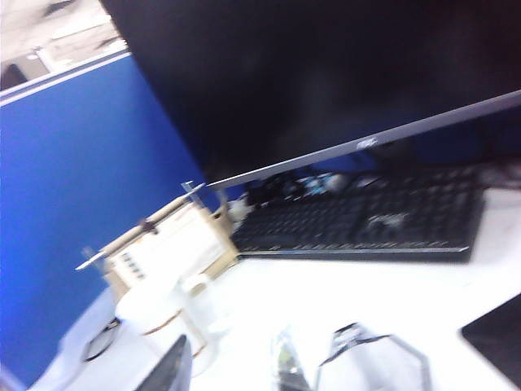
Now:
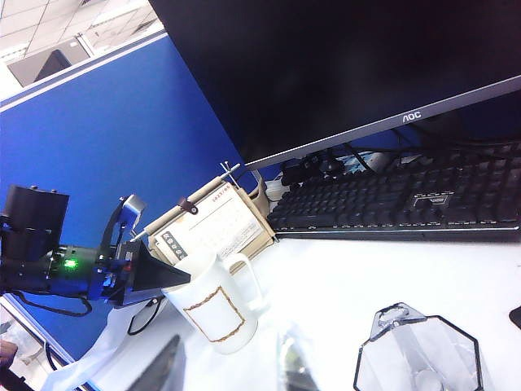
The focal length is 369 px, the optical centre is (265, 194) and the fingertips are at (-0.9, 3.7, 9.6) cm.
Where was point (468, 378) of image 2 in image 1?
out of view
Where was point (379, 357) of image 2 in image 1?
[337, 376]
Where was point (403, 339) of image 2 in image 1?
[359, 358]
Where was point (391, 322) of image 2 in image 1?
[347, 342]
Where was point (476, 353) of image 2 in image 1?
[426, 370]
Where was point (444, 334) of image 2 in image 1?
[397, 353]
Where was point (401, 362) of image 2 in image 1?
[359, 380]
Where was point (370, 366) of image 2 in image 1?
[329, 386]
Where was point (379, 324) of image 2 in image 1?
[336, 344]
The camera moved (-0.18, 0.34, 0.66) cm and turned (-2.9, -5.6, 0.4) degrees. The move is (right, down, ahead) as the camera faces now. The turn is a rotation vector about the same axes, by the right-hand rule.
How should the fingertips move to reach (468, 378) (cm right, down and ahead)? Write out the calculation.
In image 1: out of view, so can't triangulate
Estimated depth ≈ 22.7 cm
Right of the camera = (x − centre x) × depth ÷ focal length = (468 − 265) × 22.7 ÷ 369 = 12.5 cm
Down from the camera = (y − centre y) × depth ÷ focal length = (378 − 194) × 22.7 ÷ 369 = 11.3 cm
Offset = (right, down, depth) − fingertips = (12.5, 11.3, 22.7) − (-0.9, 3.7, 9.6) = (13.4, 7.6, 13.1) cm
Would the fingertips close on that exact spot? no
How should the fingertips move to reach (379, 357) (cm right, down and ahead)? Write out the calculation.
In image 1: (337, 376)
Lens distortion: small
Corrected for the turn = (337, 376) rotated by (2.9, 5.6, -0.4) degrees = (374, 357)
Shift in x = 374 − 379 = -5 px, too small to triangulate
Estimated depth ≈ 27.5 cm
Right of the camera = (x − centre x) × depth ÷ focal length = (379 − 265) × 27.5 ÷ 369 = 8.5 cm
Down from the camera = (y − centre y) × depth ÷ focal length = (357 − 194) × 27.5 ÷ 369 = 12.1 cm
Offset = (right, down, depth) − fingertips = (8.5, 12.1, 27.5) − (-0.9, 3.7, 9.6) = (9.4, 8.4, 17.9) cm
Would the fingertips close on that exact spot? no
